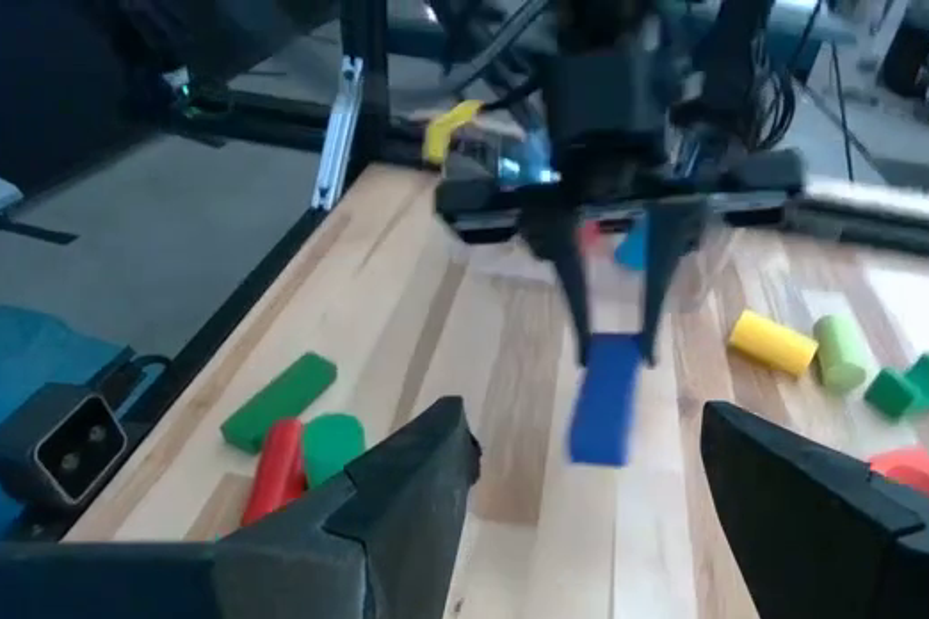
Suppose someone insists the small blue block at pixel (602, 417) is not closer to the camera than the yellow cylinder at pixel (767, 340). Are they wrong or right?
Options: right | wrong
wrong

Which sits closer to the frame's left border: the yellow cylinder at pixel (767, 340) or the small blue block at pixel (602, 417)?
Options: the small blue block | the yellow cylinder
the small blue block

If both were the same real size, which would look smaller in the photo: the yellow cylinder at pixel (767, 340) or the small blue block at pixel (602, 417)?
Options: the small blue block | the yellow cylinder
the yellow cylinder

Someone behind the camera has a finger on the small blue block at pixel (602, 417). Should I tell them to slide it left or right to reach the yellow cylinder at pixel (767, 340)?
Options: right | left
right

